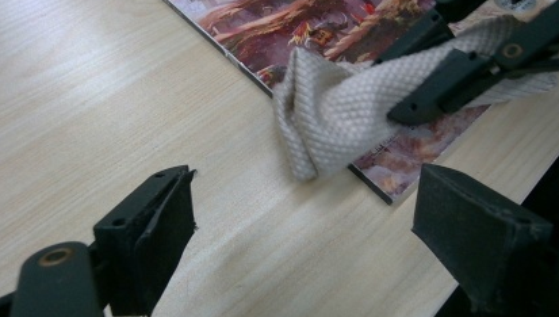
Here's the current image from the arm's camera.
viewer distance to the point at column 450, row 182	76 mm
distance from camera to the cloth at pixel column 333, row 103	126 mm
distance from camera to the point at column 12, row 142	157 mm
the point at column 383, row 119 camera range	130 mm
